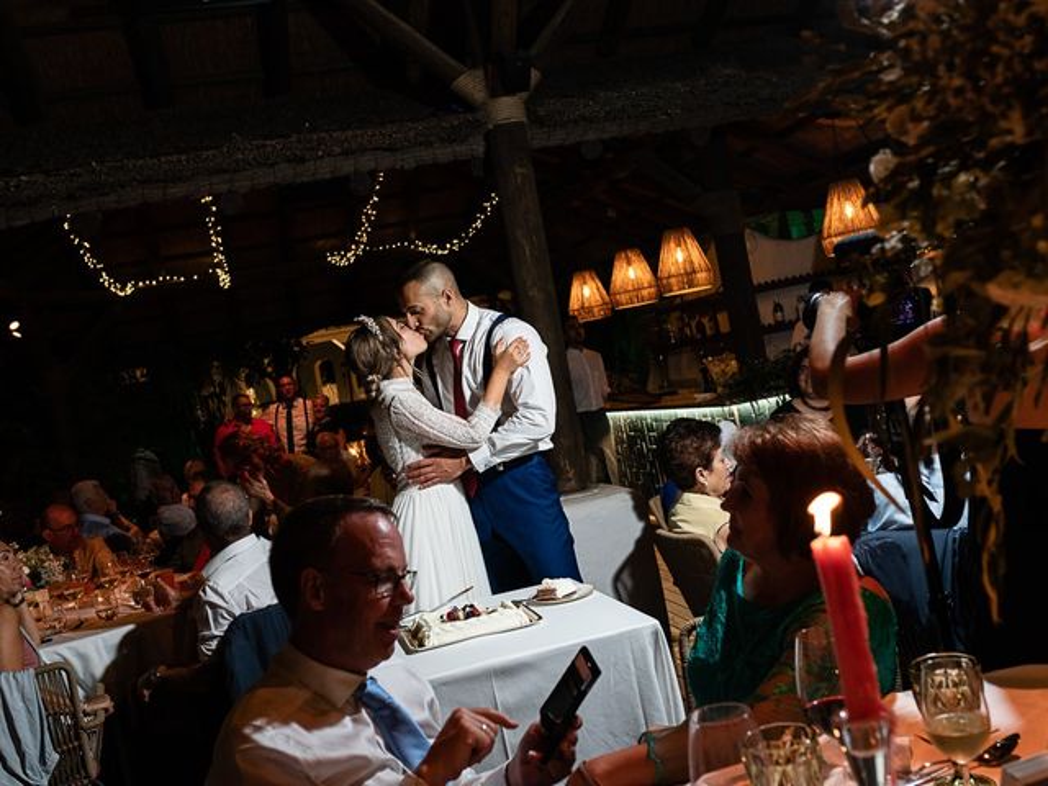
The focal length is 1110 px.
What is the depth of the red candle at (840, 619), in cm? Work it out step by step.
Endpoints: (820, 493), (868, 720)
True size ≈ 18.8 cm
Size in pixels = √((868 - 820)² + (720 - 493)²) = 232 px
Distance from the camera = focal length · true size / size in pixels = 1110 · 18.8 / 232 = 89.9 cm
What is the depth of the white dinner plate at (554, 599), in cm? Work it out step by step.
Endpoints: (529, 597), (592, 593)
True size ≈ 19.3 cm
Size in pixels = √((592 - 529)² + (597 - 593)²) = 63 px
Distance from the camera = focal length · true size / size in pixels = 1110 · 19.3 / 63 = 340.0 cm
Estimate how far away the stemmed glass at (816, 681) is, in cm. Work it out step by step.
Endpoints: (815, 624), (835, 738)
True size ≈ 15.1 cm
Size in pixels = √((835 - 815)² + (738 - 624)²) = 116 px
Distance from the camera = focal length · true size / size in pixels = 1110 · 15.1 / 116 = 144.5 cm
